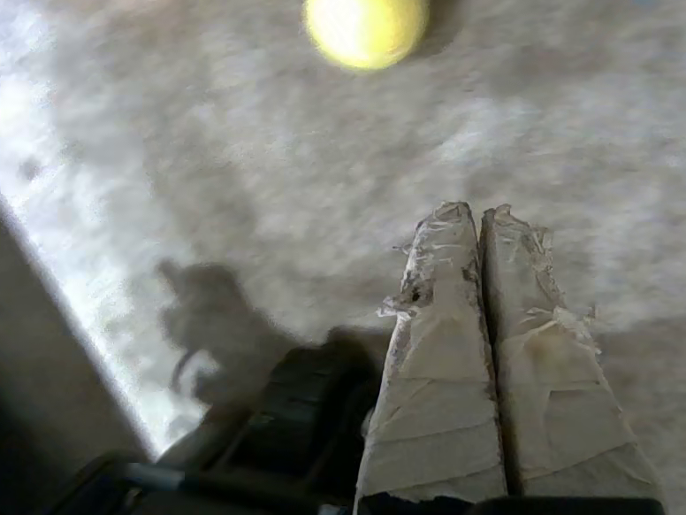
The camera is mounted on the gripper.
How far does the camera sit from the spot at pixel (x=573, y=266) (m)? Return JSON.
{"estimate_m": 0.386}
Which is further off, the spot at pixel (x=29, y=306) or the spot at pixel (x=44, y=164)? Return JSON.
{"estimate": "spot at pixel (x=29, y=306)"}
What's the distance to the spot at pixel (x=182, y=224) from the camera position (m)? Return JSON.
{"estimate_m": 0.537}
How far apart, point to point, are the spot at pixel (x=525, y=145) and the spot at pixel (x=573, y=266) (m)? Return JSON.
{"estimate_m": 0.095}
How far away does the spot at pixel (x=602, y=116) sit from the point where this was shot (m)? Return JSON.
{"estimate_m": 0.330}
Estimate how far from the lens the spot at pixel (x=15, y=134) is. Measure in m. Return JSON.
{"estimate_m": 0.574}
